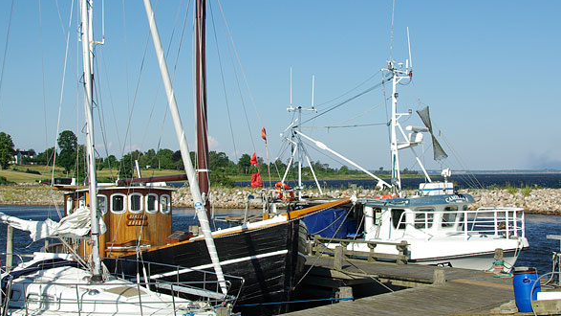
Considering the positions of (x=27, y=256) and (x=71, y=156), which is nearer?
(x=27, y=256)

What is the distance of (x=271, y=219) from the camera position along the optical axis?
16782 millimetres

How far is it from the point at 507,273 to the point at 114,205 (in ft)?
38.9

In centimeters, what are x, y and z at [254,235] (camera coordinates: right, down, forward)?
(-65, 197, 1639)

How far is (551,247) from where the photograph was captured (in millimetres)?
38743

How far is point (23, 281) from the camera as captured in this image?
16.1 metres

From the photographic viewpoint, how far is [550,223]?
180 feet

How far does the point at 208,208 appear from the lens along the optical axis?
18441mm

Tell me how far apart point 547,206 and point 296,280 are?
183 ft

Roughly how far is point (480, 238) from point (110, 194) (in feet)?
44.7

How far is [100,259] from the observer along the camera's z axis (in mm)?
15804

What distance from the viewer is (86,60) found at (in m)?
15.3

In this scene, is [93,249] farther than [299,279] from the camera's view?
No

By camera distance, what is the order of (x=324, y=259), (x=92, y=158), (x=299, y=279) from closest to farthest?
1. (x=92, y=158)
2. (x=299, y=279)
3. (x=324, y=259)

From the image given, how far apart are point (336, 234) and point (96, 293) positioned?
1576 cm

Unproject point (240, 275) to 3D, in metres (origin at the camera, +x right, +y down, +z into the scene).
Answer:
(-1.03, 3.02, 16.54)

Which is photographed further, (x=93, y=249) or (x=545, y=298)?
(x=93, y=249)

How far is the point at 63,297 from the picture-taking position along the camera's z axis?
14524 millimetres

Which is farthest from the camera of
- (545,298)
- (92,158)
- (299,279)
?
(299,279)

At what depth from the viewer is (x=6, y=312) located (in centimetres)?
1239

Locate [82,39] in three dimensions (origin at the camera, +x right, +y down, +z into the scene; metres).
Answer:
(-4.78, -2.85, 15.71)

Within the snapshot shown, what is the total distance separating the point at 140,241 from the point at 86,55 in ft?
17.9

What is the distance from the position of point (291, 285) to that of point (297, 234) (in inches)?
56.3
